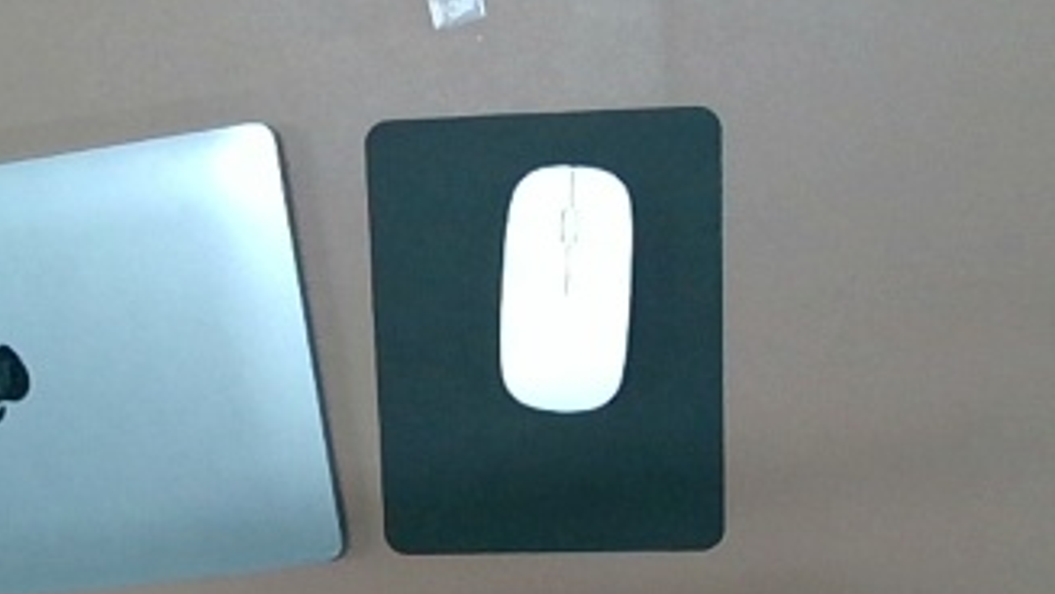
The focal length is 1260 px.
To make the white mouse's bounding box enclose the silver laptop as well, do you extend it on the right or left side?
left
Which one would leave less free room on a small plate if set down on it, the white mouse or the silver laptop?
the silver laptop
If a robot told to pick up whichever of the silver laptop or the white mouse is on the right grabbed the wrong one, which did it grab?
the silver laptop
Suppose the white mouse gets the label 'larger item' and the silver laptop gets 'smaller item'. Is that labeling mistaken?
yes
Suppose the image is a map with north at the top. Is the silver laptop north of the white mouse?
no
